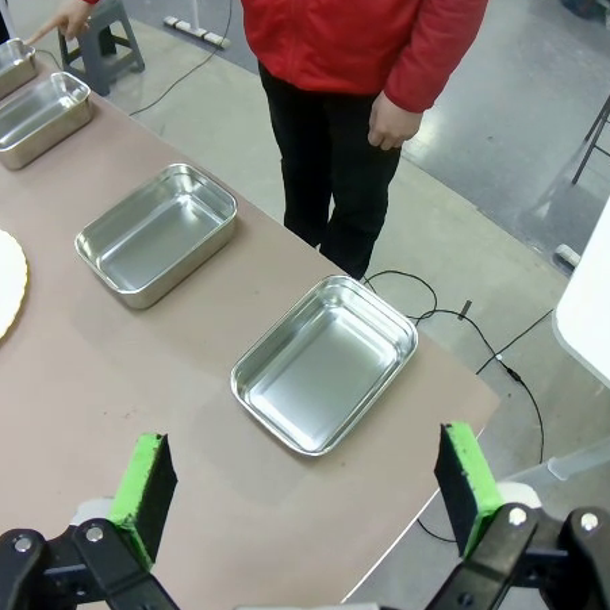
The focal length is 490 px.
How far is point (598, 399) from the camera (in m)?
1.43
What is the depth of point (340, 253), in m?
1.38
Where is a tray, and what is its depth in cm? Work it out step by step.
Location: (162, 231)
Edge pixels: (103, 279), (217, 184)
Span in pixels = √((217 - 103)² + (279 - 184)²) = 148 px
True span ≈ 19.0 cm
Depth = focal length × true span / span in pixels = 490 × 19.0 / 148 = 62.9 cm
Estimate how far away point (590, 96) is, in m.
2.29
